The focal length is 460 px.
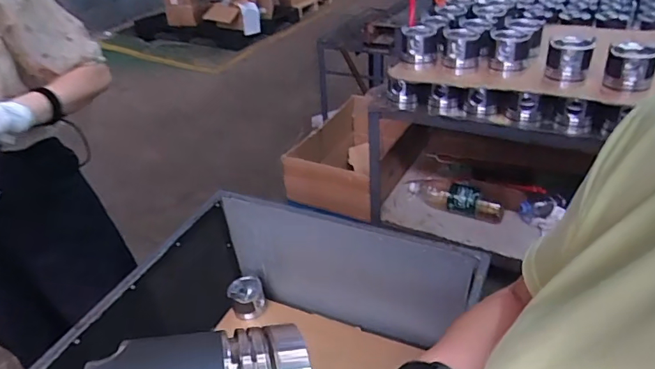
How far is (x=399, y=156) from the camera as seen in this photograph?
1.787 metres

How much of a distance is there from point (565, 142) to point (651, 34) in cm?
58.8

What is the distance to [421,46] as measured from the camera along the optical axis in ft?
4.162

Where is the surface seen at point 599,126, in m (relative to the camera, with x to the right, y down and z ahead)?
(0.657, -0.141, 1.120)

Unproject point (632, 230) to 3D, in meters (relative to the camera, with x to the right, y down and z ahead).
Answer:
(0.155, 0.023, 0.235)

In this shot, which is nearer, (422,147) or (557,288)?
(557,288)

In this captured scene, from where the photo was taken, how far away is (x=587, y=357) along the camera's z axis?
0.720 ft

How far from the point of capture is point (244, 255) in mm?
1362

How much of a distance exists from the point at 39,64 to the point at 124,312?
70.6 centimetres

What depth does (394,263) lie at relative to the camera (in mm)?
1141

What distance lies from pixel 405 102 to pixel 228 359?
1.150 meters

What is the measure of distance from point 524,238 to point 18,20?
1426 mm

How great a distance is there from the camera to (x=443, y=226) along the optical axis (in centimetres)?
157.0

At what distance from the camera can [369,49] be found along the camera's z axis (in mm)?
2067

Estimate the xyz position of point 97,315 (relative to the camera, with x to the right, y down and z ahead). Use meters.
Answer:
(-0.484, 0.276, 0.974)

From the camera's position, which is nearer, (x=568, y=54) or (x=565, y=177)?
(x=568, y=54)

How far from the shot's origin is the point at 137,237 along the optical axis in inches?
81.65

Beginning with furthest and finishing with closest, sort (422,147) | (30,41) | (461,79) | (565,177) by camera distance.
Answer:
(422,147)
(565,177)
(461,79)
(30,41)

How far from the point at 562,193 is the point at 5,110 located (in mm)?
1487

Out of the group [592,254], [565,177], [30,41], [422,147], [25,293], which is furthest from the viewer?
[422,147]

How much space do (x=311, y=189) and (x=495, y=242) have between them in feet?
2.111

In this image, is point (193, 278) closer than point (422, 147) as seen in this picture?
Yes

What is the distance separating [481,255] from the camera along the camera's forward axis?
1.010 metres
